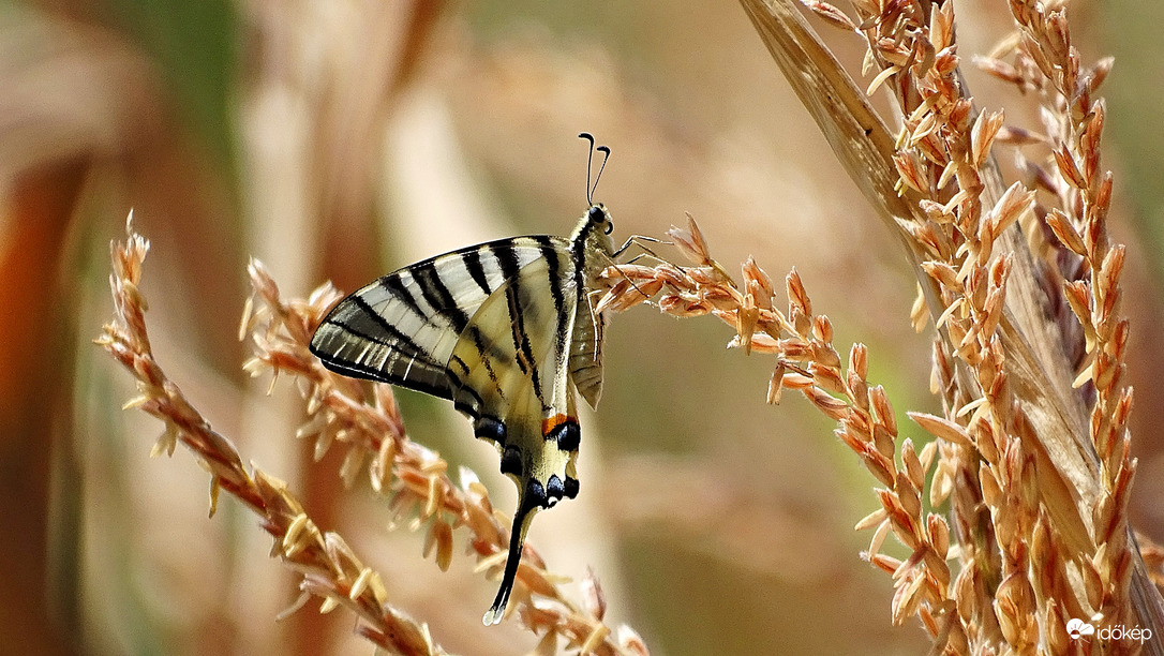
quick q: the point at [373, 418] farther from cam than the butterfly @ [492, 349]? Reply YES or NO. NO
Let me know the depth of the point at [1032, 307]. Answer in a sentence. In this image, the depth of the point at [1032, 307] is roughly 114 millimetres.
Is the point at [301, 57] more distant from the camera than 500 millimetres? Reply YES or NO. NO
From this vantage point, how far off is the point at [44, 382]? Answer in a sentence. The depth at the point at [44, 382] is 198 millimetres.
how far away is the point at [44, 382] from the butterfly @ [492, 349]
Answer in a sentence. The point at [44, 382] lies at a distance from the butterfly @ [492, 349] of about 75 millimetres.
